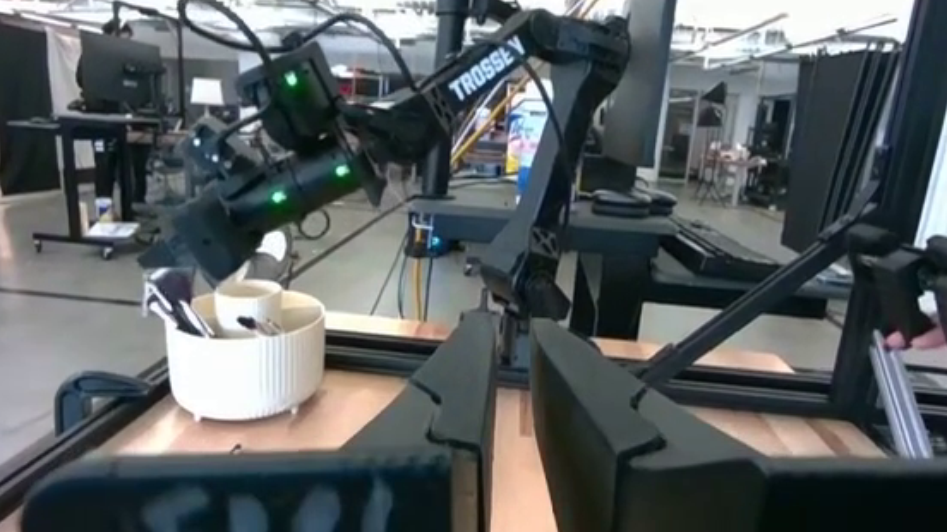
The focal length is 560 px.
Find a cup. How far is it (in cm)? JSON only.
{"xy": [247, 297], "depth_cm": 52.4}
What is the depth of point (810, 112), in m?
3.69
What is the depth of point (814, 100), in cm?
366.4
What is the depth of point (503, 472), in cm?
47.6
